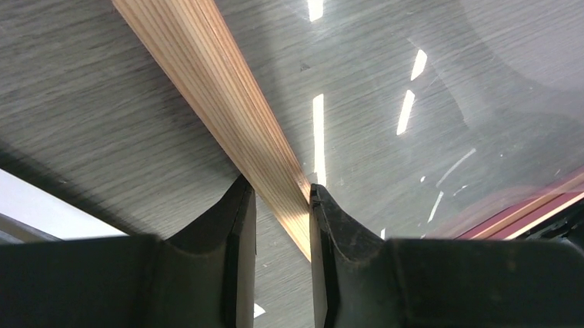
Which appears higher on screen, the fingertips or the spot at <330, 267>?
In the image, the fingertips appear higher than the spot at <330, 267>.

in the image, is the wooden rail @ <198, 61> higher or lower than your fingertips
In the image, the wooden rail @ <198, 61> appears higher than the fingertips.

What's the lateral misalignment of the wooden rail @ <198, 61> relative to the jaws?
The side offset from the fingertips to the wooden rail @ <198, 61> works out to 2.3 cm left.

